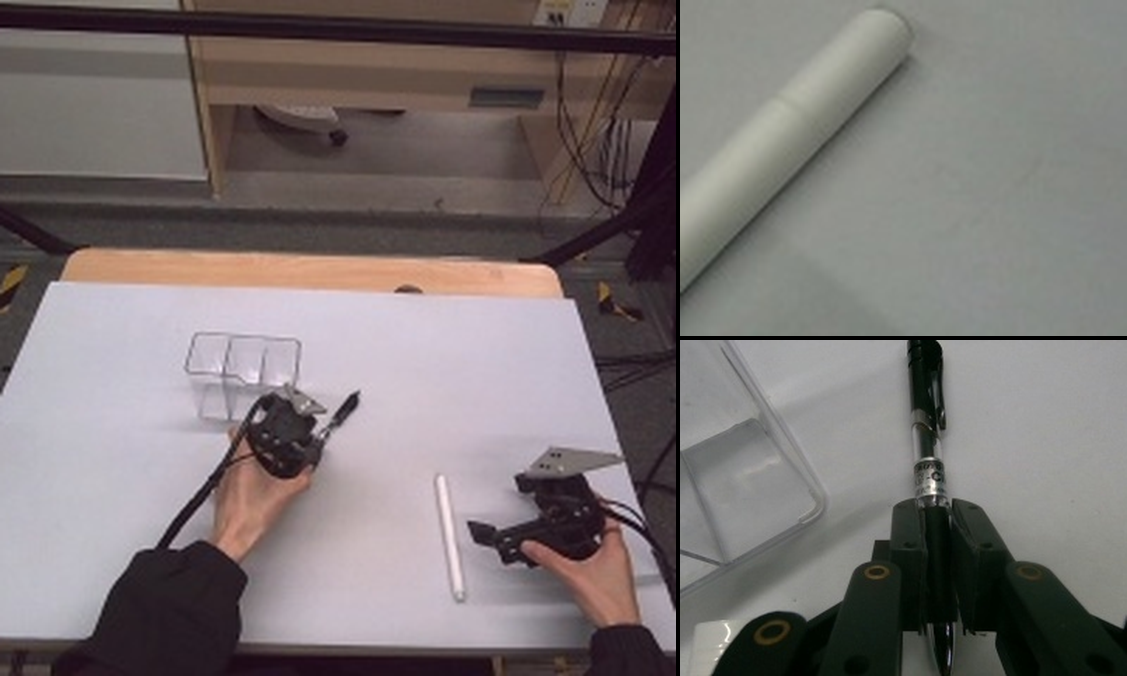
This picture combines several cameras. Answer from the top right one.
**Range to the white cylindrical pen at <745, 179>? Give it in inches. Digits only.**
5.3

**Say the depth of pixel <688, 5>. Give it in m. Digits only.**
0.166

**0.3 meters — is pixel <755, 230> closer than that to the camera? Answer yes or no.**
yes

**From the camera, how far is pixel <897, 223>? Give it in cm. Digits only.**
12.9

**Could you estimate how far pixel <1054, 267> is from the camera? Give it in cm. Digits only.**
12.1

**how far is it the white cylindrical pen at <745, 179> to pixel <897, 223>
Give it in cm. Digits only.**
2.9

